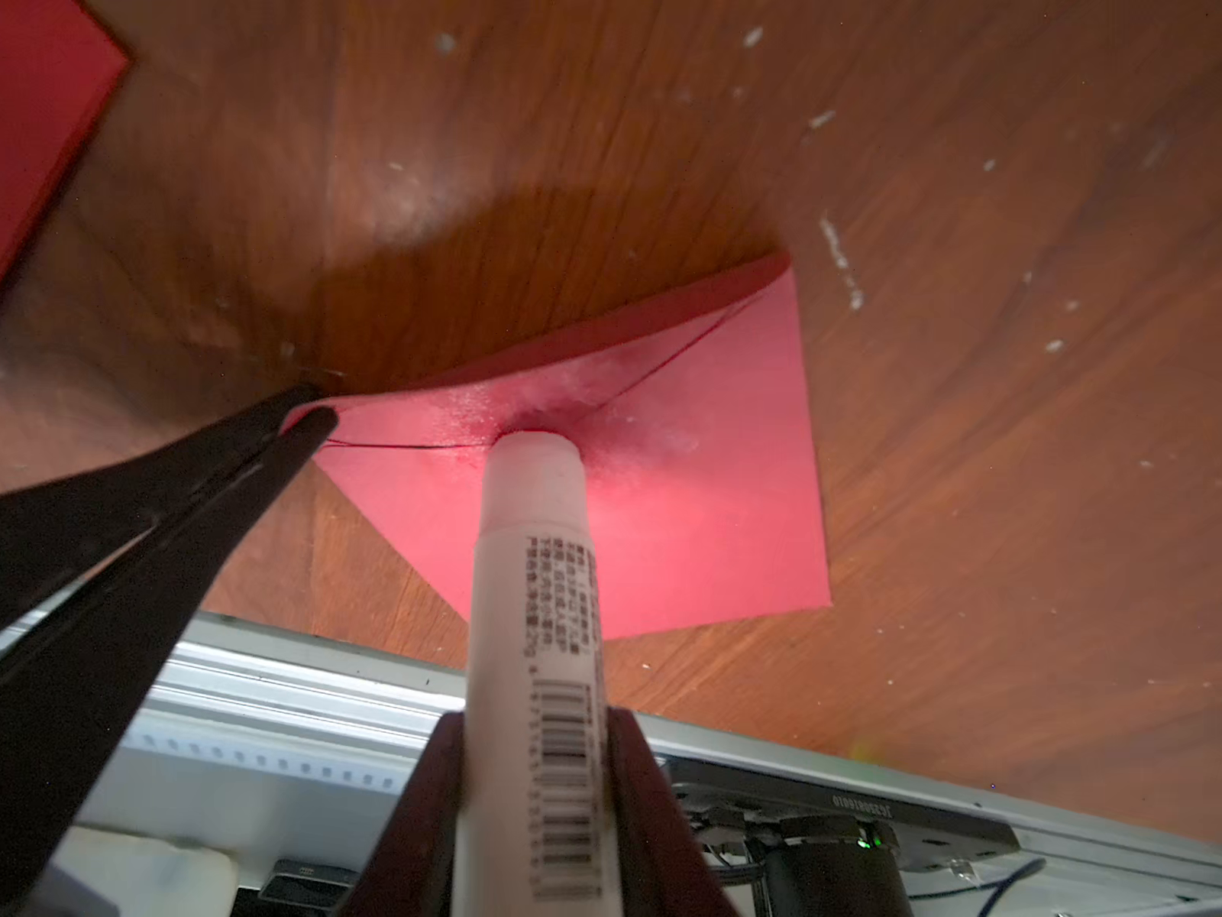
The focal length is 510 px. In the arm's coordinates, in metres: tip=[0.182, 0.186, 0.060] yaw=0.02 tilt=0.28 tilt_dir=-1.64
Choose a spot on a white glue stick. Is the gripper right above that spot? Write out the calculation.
White glue stick: pixel (534, 829)
Going straight down, the gripper lands at: (551, 516)
Error right in the picture ≈ -0.001 m
Error up in the picture ≈ 0.020 m, after correcting for the viewing angle (in raw pixels, the point is below the landing spot)
Picture right, in the arm's axes = (cos(yaw), sin(yaw)) = (cos(0.02), sin(0.02)) = (1.000, 0.020)
Picture up, in the arm's axes = (-sin(yaw), cos(yaw)) = (-0.020, 1.000)
Move = error right · picture right + error up · picture up = -0.001 · (1.000, 0.020) + 0.020 · (-0.020, 1.000) = (-0.001, 0.020) m
Target = tip + move = (0.182, 0.186) + (-0.001, 0.020) = (0.181, 0.206) m
Distance to move = √((-0.001)² + 0.020²) = 0.02002 m
Lined up (within 0.02 m)? 0.02002 ≥ 0.02, so no
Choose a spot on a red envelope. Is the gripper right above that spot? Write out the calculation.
Red envelope: pixel (671, 383)
Going straight down, the gripper lands at: (551, 516)
Error right in the picture ≈ 0.024 m
Error up in the picture ≈ 0.041 m
Picture right, in the arm's axes = (cos(yaw), sin(yaw)) = (cos(0.02), sin(0.02)) = (1.000, 0.020)
Picture up, in the arm's axes = (-sin(yaw), cos(yaw)) = (-0.020, 1.000)
Move = error right · picture right + error up · picture up = 0.024 · (1.000, 0.020) + 0.041 · (-0.020, 1.000) = (0.023, 0.041) m
Target = tip + move = (0.182, 0.186) + (0.023, 0.041) = (0.205, 0.227) m
Distance to move = √(0.023² + 0.041²) = 0.047 m
Lined up (within 0.02 m)? 0.047 ≥ 0.02, so no
